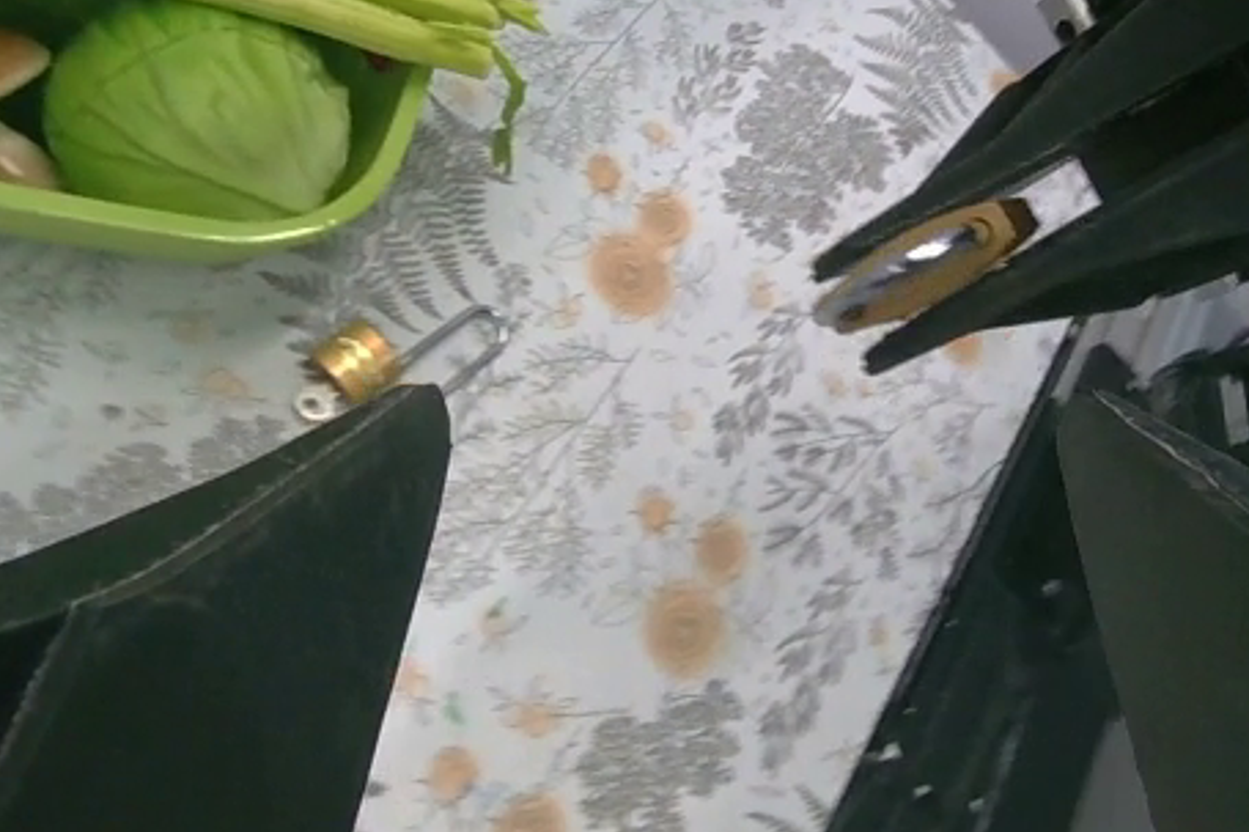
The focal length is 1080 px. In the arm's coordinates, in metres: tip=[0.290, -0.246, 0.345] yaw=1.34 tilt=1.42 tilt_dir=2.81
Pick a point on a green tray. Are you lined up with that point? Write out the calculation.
Green tray: at (385, 94)
Spot straight below the gripper: (280, 699)
Gap right in the image ~ -0.022 m (measured parallel to the ground, though from here the point appears right of the landing spot)
Gap up in the image ~ 0.212 m
Image right, in the arm's axes = (cos(yaw), sin(yaw)) = (cos(1.34), sin(1.34)) = (0.229, 0.973)
Image up, in the arm's axes = (-sin(yaw), cos(yaw)) = (-0.973, 0.229)
Move = gap right * image right + gap up * image up = -0.022 * (0.229, 0.973) + 0.212 * (-0.973, 0.229) = (-0.211, 0.027) m
Target = tip + move = (0.290, -0.246) + (-0.211, 0.027) = (0.079, -0.219) m
Distance to move = sqrt((-0.211)**2 + 0.027**2) = 0.213 m
Lined up (within 0.02 m)? 0.213 >= 0.02, so no
